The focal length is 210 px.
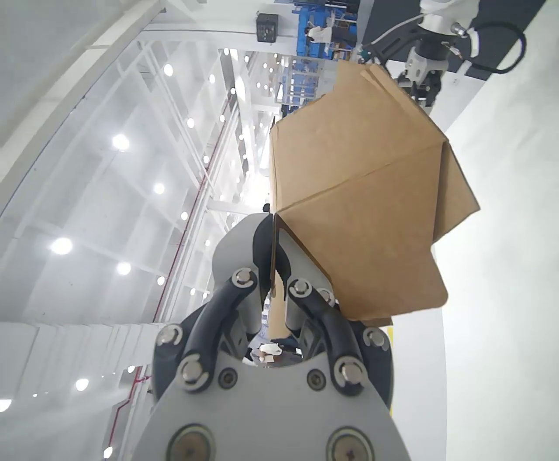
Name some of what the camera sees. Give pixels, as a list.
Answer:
- carton (363, 210)

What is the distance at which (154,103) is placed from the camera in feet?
22.129

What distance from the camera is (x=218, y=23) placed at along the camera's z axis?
6.196m

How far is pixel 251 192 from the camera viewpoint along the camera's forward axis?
31.922 ft

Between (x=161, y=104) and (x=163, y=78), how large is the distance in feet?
2.918

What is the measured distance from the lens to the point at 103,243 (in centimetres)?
593.9

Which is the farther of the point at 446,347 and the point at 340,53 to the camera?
the point at 340,53

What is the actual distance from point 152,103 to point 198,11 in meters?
3.197

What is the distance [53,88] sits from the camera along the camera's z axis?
15.321ft

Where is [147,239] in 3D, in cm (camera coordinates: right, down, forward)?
(-445.5, 21.3, 734.7)

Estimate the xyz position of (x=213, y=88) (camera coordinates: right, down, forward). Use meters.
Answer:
(-2.505, -6.107, 8.607)

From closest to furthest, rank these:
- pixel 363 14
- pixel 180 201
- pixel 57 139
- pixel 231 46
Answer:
pixel 363 14 < pixel 57 139 < pixel 231 46 < pixel 180 201

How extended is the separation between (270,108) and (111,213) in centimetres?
692.3

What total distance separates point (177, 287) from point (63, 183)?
516.3 cm

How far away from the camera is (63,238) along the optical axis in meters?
4.959

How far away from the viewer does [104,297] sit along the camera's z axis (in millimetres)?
6084

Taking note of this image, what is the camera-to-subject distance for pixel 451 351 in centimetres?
45.4

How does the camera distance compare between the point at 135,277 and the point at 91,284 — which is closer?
the point at 91,284
